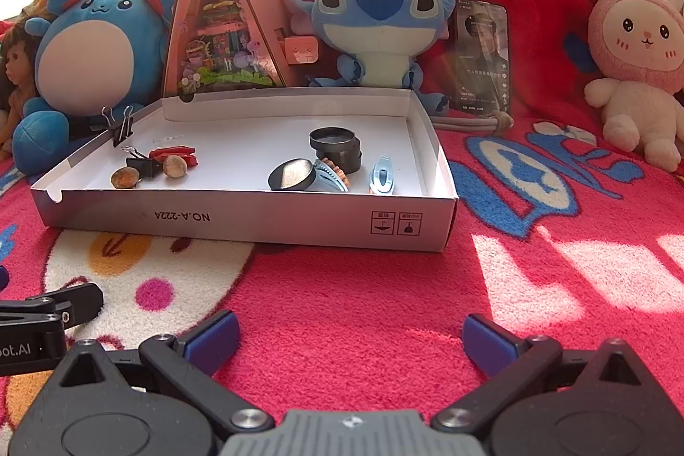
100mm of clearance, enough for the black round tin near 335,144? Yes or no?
Yes.
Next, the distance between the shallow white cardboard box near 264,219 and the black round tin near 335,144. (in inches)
Approx. 3.4in.
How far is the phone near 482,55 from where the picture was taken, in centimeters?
Approx. 39.8cm.
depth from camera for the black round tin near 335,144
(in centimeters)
Approx. 24.4cm.
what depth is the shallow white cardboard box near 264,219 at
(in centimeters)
Approx. 18.6cm.
